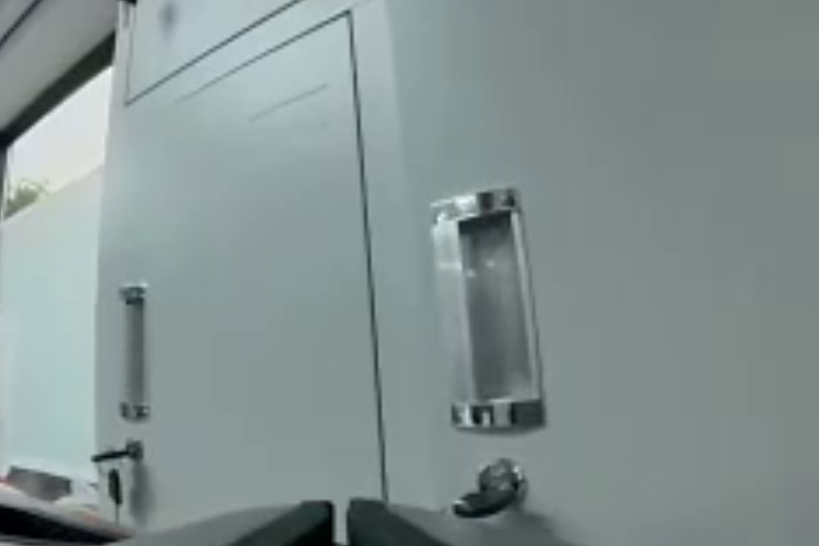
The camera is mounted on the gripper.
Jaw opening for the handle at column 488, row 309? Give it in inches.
approx. 1.8 in
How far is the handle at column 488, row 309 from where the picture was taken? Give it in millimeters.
approx. 238 mm
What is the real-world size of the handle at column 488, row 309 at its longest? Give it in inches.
approx. 4.3 in
